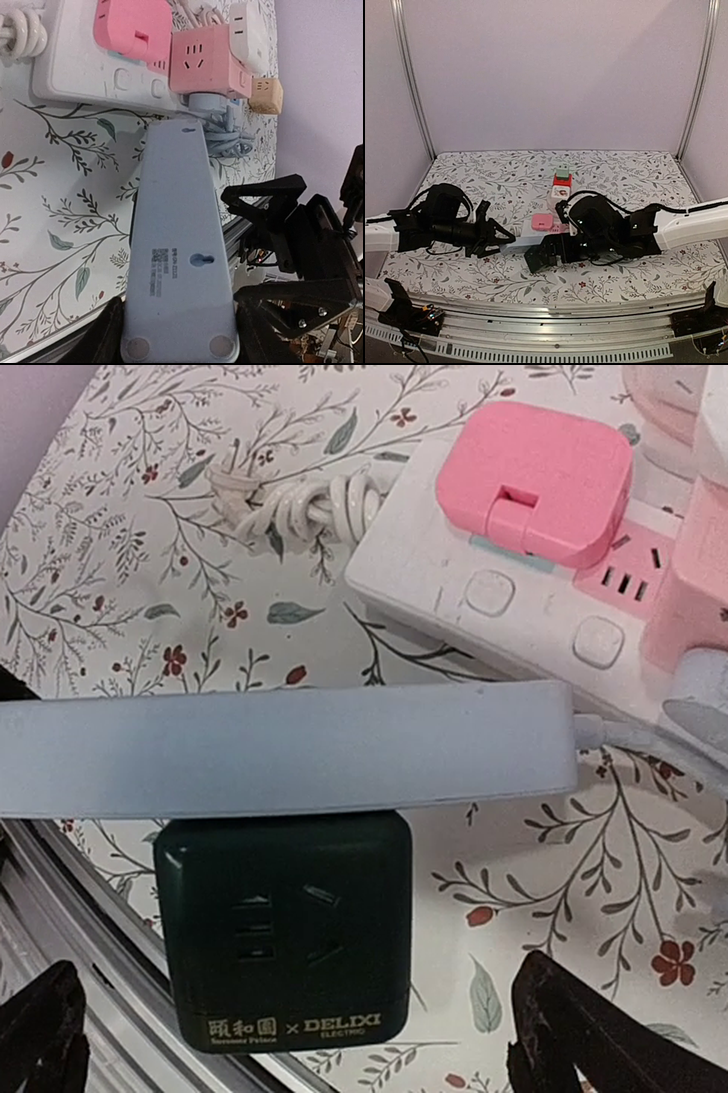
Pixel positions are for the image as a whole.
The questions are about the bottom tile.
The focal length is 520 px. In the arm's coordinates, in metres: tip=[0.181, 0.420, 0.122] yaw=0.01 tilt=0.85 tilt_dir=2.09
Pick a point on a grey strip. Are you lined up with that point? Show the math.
Grey strip: at (260, 752)
Spot straight below the gripper: (320, 984)
Offset right in the picture: about -0.004 m
Offset up in the picture: about 0.048 m
Picture right, in the arm's axes = (cos(yaw), sin(yaw)) = (cos(0.01), sin(0.01)) = (1.000, 0.010)
Picture up, in the arm's axes = (-sin(yaw), cos(yaw)) = (-0.010, 1.000)
Move = offset right * picture right + offset up * picture up = -0.004 * (1.000, 0.010) + 0.048 * (-0.010, 1.000) = (-0.004, 0.048) m
New position = tip + move = (0.181, 0.420) + (-0.004, 0.048) = (0.177, 0.468) m
Distance to move = sqrt((-0.004)^2 + 0.048^2) = 0.048 m
Lined up (within 0.02 m)? 0.048 >= 0.02, so no
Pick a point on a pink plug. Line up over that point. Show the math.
Pink plug: at (532, 488)
Spot straight below the gripper: (320, 984)
Offset right in the picture: about 0.064 m
Offset up in the picture: about 0.140 m
Picture right, in the arm's axes = (cos(yaw), sin(yaw)) = (cos(0.01), sin(0.01)) = (1.000, 0.010)
Picture up, in the arm's axes = (-sin(yaw), cos(yaw)) = (-0.010, 1.000)
Move = offset right * picture right + offset up * picture up = 0.064 * (1.000, 0.010) + 0.140 * (-0.010, 1.000) = (0.063, 0.141) m
New position = tip + move = (0.181, 0.420) + (0.063, 0.141) = (0.244, 0.561) m
Distance to move = sqrt(0.063^2 + 0.141^2) = 0.154 m
Lined up already (within 0.02 m)? 0.154 >= 0.02, so no
